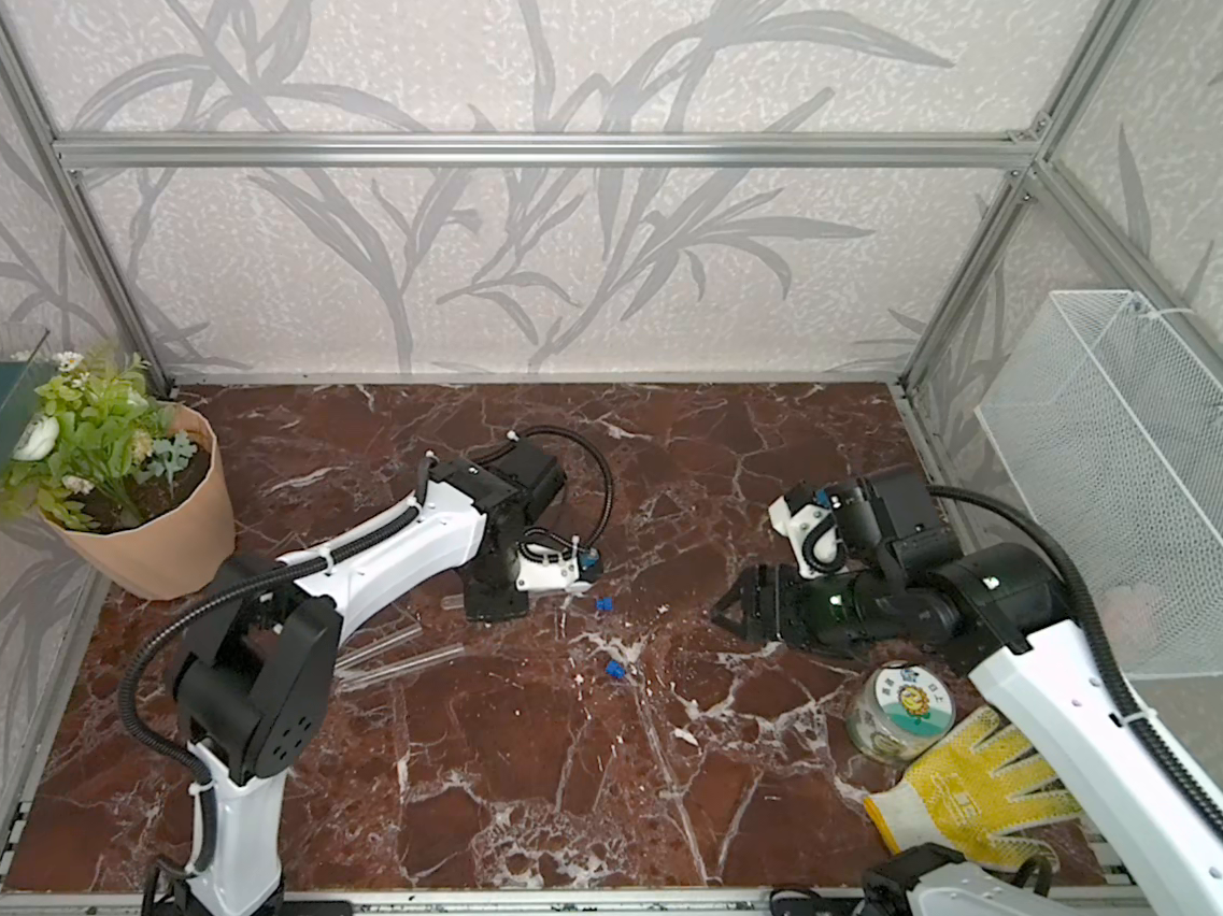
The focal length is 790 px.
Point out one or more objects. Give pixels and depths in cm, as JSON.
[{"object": "terracotta pot with green plant", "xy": [137, 489], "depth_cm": 95.4}, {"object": "yellow work glove", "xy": [954, 796], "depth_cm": 83.3}]
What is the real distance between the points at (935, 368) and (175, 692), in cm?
115.9
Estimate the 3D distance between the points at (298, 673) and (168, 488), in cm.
54.6
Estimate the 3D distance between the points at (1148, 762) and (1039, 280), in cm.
76.0
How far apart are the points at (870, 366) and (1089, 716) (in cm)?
90.4
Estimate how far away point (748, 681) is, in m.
0.923
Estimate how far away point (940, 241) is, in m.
1.086
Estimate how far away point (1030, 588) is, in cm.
49.7
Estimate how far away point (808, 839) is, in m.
0.817
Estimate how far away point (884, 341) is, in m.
1.217
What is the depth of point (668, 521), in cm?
107.2
